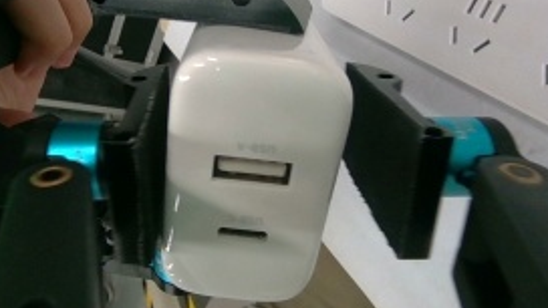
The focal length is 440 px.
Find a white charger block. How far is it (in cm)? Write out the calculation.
Pixel: (260, 93)
Opposite edges: (168, 157), (336, 171)
Size in pixels = √((336 − 168)² + (171 − 157)²) = 169 px
Real size ≈ 2.3 cm
Distance from the camera = focal length × real size / size in pixels = 440 × 2.3 / 169 = 6.0 cm
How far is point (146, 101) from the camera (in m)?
0.107
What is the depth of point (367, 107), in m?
0.118
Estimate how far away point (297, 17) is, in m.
0.063
